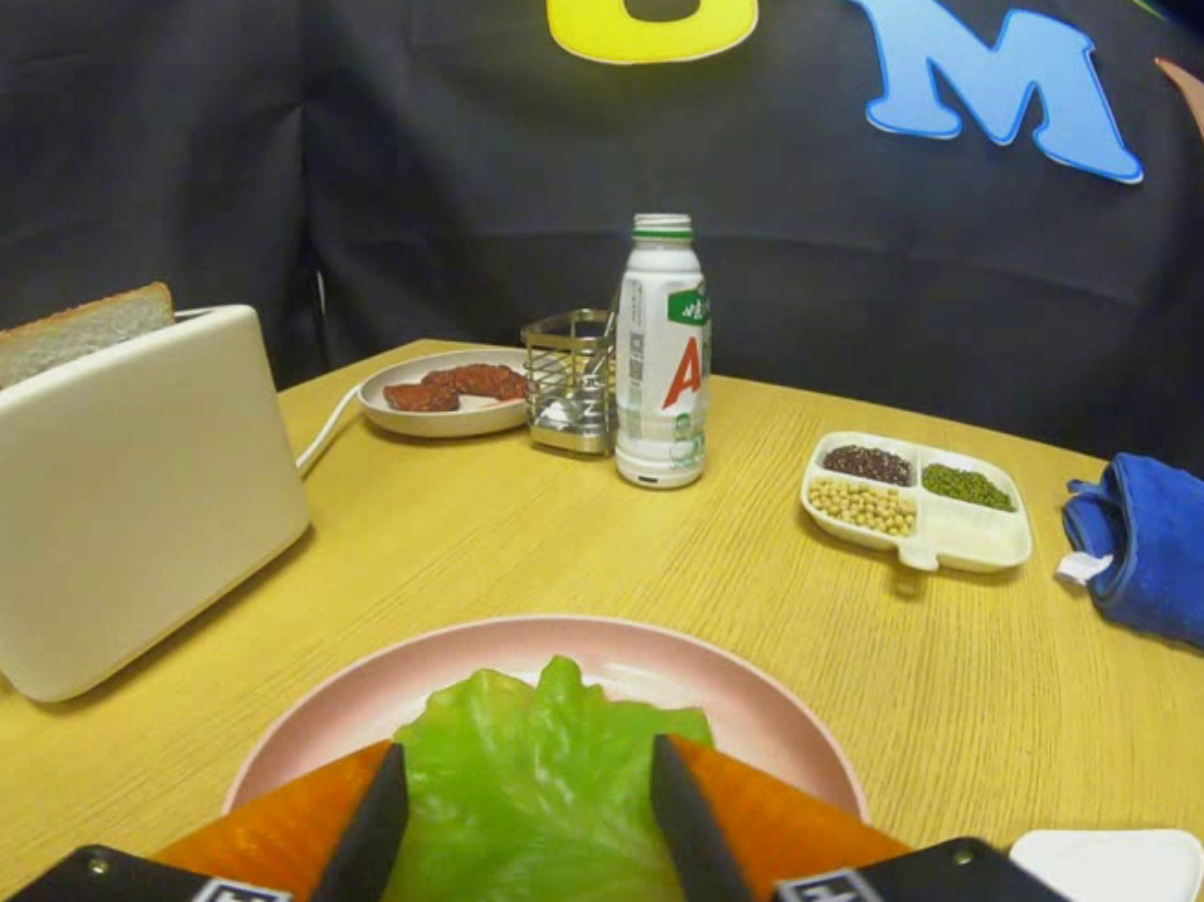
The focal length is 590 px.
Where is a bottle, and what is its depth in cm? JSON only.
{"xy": [660, 351], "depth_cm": 34.9}
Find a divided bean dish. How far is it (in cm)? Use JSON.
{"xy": [916, 502], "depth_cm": 32.0}
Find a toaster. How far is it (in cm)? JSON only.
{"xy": [102, 502], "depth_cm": 21.5}
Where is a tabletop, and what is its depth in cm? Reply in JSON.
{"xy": [480, 546], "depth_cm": 34.8}
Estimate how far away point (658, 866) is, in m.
0.112
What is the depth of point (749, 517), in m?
0.356
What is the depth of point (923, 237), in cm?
45.4
